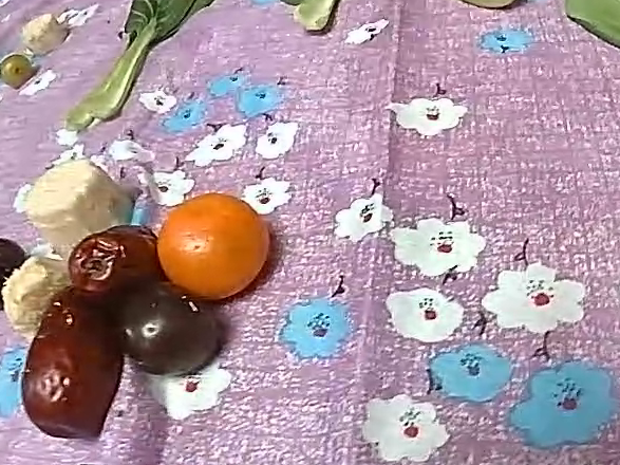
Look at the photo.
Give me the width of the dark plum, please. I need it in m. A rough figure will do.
0.03
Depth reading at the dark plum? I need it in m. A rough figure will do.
0.18
